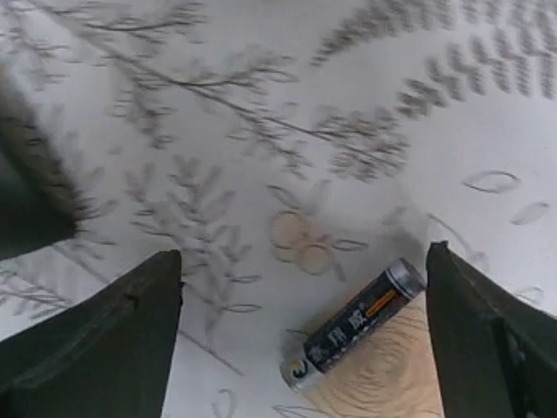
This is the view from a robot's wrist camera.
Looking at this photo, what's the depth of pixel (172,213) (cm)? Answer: 14.9 cm.
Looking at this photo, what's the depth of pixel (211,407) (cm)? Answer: 17.2 cm.
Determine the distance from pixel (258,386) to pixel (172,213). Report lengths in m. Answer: 0.054 m.
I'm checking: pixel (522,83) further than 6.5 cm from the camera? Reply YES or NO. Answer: YES.
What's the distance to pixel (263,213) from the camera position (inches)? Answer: 5.9 in.
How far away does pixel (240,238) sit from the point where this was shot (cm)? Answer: 15.2 cm.
